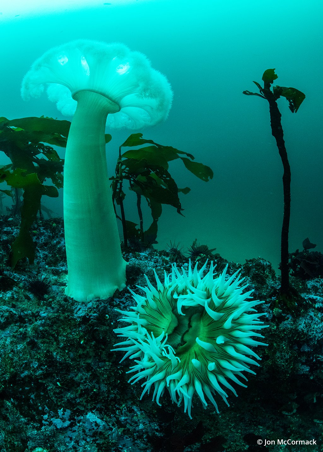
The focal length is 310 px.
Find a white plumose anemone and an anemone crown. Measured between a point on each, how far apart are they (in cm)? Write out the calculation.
White plumose anemone: at (84, 164), depth ≈ 55.4 cm
Anemone crown: at (191, 336), depth ≈ 43.8 cm
Gap in the image plane ≈ 31.8 cm
Depth gap = 55.4 - 43.8 = 11.6 cm
Distance = sqrt(gap in the image plane^2 + depth gap^2) = sqrt(31.8^2 + 11.6^2) = 33.8 cm
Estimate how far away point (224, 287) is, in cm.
45.9
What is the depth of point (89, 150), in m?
0.554
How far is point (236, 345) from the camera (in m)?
0.408
